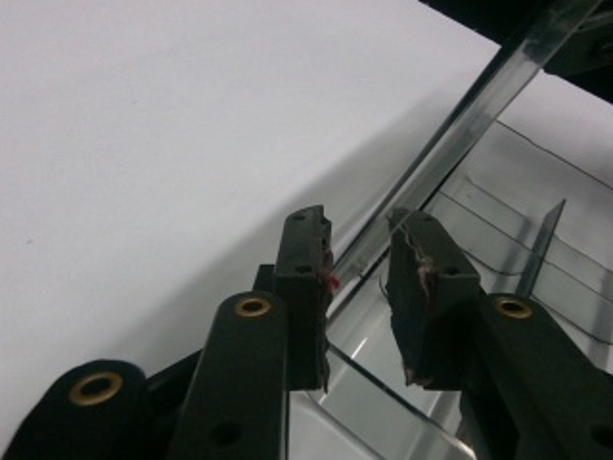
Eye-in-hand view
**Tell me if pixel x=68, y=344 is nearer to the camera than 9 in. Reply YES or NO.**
YES

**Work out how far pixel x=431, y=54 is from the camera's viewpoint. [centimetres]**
roughly 37.7 cm

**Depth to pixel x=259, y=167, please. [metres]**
roughly 0.234 m

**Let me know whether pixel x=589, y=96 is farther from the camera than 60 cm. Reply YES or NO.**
NO

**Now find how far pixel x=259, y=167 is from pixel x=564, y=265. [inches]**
roughly 7.3 in

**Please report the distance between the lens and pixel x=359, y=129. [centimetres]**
roughly 27.8 cm

